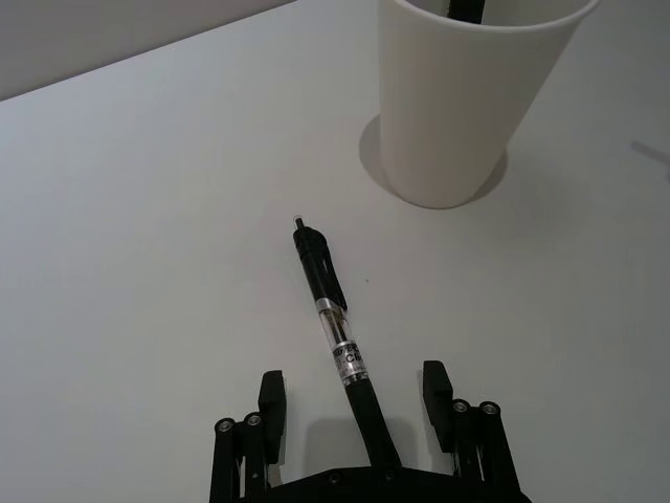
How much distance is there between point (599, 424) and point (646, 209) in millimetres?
140

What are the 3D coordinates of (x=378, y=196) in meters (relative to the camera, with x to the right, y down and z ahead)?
(0.025, -0.030, 0.249)

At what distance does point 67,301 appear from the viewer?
207 millimetres

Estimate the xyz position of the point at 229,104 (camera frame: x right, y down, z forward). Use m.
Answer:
(-0.077, -0.102, 0.297)

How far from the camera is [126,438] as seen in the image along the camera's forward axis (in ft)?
0.57

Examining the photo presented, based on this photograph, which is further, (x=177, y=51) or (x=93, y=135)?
(x=177, y=51)

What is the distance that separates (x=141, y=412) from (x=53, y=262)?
100mm

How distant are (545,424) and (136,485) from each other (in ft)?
0.57

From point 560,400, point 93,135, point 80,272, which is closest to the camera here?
point 560,400

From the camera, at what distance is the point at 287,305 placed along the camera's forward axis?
0.687 ft

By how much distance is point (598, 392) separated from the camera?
0.19m

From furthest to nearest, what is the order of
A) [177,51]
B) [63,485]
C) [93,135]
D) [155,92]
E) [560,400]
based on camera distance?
1. [177,51]
2. [155,92]
3. [93,135]
4. [560,400]
5. [63,485]

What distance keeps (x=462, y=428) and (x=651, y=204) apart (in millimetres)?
197

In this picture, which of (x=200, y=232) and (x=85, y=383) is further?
(x=200, y=232)

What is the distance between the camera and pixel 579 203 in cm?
24.8

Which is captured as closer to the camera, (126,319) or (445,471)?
(445,471)

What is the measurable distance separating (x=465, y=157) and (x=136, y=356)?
0.612 ft

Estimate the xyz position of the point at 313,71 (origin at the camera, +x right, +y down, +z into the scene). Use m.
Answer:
(-0.018, -0.135, 0.320)

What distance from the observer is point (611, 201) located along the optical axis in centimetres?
24.9

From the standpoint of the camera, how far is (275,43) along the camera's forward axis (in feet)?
1.12

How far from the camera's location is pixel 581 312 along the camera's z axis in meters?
0.21

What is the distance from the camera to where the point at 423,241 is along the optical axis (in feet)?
0.76

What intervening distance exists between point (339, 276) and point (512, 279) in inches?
3.63
